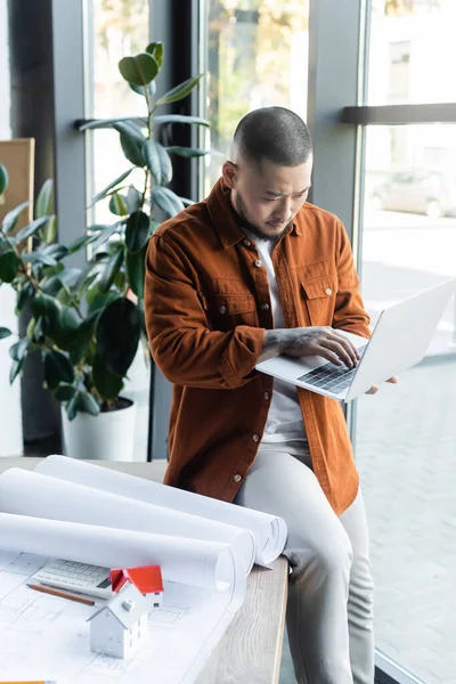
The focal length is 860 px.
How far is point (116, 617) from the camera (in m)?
1.05
